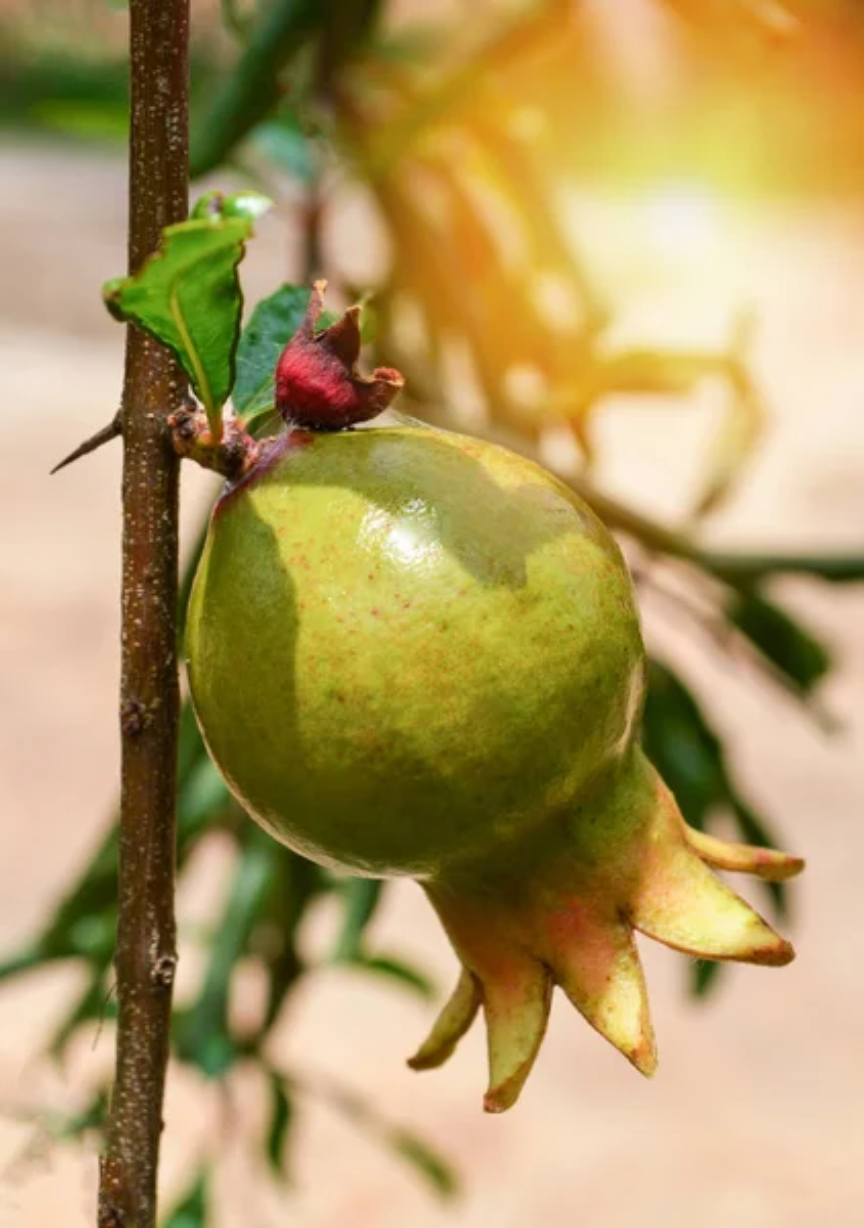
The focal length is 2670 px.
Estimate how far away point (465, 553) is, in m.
0.32
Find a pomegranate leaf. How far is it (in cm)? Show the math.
Position in the image: (195, 293)
Edges: (207, 193), (213, 434)
Size in the image = √((213 - 207)² + (434 - 193)²) = 241 px
Physical size ≈ 2.9 cm
Distance = focal length · physical size / size in the image = 2670 · 2.9 / 241 = 32.1 cm
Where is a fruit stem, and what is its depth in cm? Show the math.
Position in the image: (209, 449)
Edges: (168, 420), (254, 461)
Size in the image = √((254 - 168)² + (461 - 420)²) = 95 px
Physical size ≈ 1.2 cm
Distance = focal length · physical size / size in the image = 2670 · 1.2 / 95 = 33.7 cm
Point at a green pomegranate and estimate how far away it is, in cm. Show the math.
Position in the image: (457, 713)
Edges: (279, 381), (654, 1063)
Size in the image = √((654 - 279)² + (1063 - 381)²) = 778 px
Physical size ≈ 9.5 cm
Distance = focal length · physical size / size in the image = 2670 · 9.5 / 778 = 32.6 cm
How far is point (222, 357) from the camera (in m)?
0.32
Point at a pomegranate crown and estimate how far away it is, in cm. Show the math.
Position in the image: (330, 373)
Edges: (314, 285), (347, 426)
Size in the image = √((347 - 314)² + (426 - 285)²) = 145 px
Physical size ≈ 1.8 cm
Distance = focal length · physical size / size in the image = 2670 · 1.8 / 145 = 33.1 cm
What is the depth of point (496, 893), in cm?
33.9
